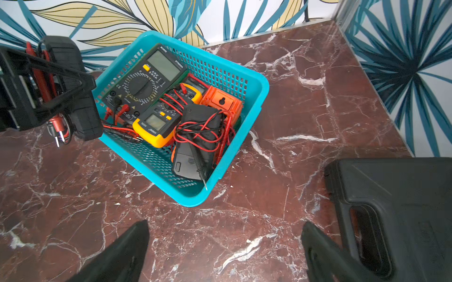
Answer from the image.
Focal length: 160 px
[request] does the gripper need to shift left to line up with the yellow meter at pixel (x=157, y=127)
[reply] Yep
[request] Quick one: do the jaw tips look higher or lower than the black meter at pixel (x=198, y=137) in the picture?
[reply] Lower
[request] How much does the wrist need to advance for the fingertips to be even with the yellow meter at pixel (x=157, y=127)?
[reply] Around 21.4 cm
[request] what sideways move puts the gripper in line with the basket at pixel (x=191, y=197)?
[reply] 5.0 cm to the left
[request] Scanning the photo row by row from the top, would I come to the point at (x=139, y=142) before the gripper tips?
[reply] Yep
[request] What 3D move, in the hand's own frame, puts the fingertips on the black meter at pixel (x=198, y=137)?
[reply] 4.1 cm to the left, 2.6 cm down, 17.1 cm forward
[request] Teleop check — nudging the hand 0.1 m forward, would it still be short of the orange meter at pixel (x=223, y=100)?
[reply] Yep
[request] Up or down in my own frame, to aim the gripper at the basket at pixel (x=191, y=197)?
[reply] Down
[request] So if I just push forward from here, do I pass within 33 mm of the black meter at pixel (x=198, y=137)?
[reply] Nope
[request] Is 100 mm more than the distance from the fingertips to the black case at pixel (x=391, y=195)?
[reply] Nope
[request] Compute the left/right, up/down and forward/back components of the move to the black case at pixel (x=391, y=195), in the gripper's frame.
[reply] 26.5 cm to the right, 9.8 cm down, 12.5 cm forward
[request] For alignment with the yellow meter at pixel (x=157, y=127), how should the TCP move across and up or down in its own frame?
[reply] 12.5 cm to the left, 2.7 cm down
